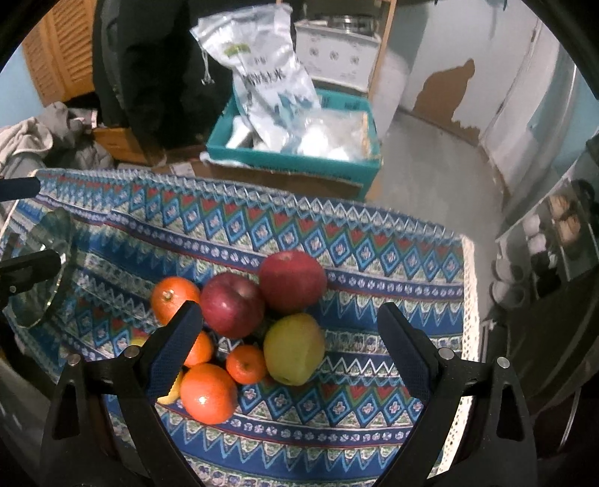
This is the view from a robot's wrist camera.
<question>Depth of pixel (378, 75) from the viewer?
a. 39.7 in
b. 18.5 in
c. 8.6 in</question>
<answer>b. 18.5 in</answer>
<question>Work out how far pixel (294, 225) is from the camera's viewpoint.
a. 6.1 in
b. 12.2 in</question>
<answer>b. 12.2 in</answer>
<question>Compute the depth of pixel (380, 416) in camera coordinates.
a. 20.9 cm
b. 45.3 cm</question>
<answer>a. 20.9 cm</answer>
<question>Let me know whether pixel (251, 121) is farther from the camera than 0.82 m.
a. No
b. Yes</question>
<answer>a. No</answer>
